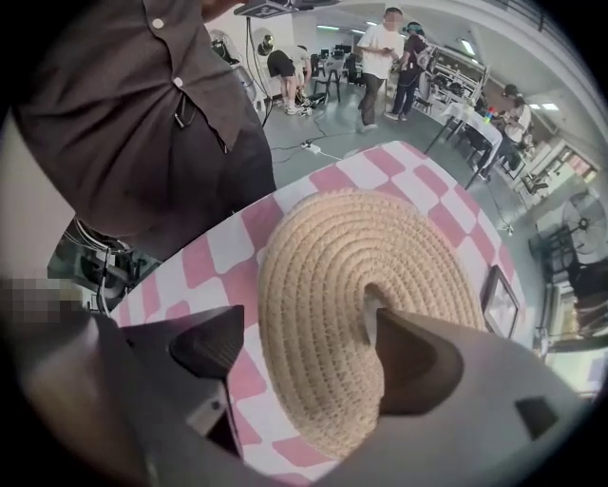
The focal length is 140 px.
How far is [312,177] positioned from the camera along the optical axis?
254 millimetres

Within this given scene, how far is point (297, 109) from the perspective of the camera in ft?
5.96

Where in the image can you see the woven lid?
(323,247)

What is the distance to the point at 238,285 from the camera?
0.634 ft

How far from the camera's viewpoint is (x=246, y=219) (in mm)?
231

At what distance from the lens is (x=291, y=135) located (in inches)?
61.13

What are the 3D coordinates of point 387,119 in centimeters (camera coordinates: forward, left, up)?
(172.0, -127.5, 195.8)

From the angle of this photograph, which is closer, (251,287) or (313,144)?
(251,287)

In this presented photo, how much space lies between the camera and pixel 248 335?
6.61 inches

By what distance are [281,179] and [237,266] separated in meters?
1.24

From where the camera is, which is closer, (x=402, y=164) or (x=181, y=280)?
(x=181, y=280)

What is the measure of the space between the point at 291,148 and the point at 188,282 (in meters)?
1.65

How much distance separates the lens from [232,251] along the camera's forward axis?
0.21m

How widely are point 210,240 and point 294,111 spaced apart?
2.60 meters

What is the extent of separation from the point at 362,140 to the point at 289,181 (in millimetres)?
1067

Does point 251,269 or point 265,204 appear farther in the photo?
point 265,204

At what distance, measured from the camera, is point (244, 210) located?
9.40 inches

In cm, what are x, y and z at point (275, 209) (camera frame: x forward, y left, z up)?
(23.3, 5.5, 5.2)
